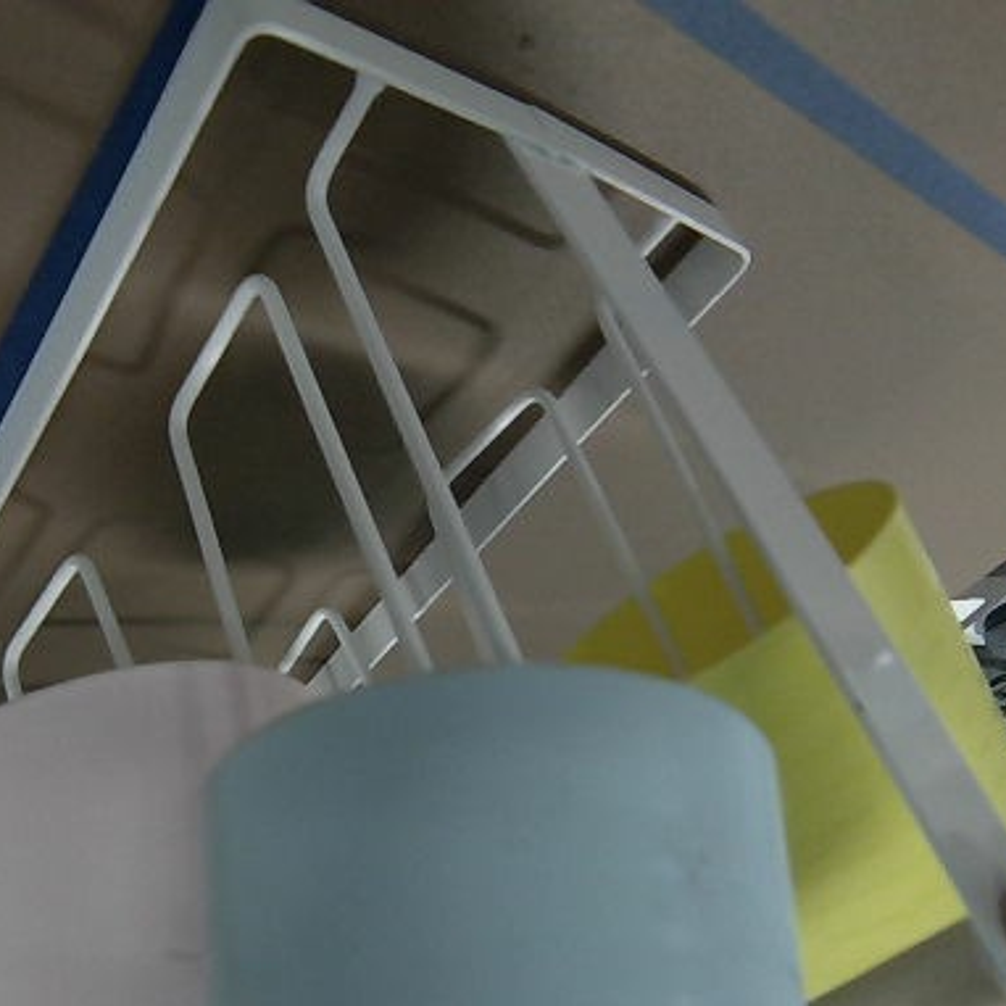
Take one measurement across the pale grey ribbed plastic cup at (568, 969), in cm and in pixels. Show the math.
Real size ≈ 5.9 cm
Edge pixels: (217, 990), (793, 957)
Size in pixels = √((793 − 217)² + (990 − 957)²) = 577 px
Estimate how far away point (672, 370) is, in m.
0.193
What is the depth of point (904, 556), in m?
0.196
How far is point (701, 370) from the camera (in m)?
0.199
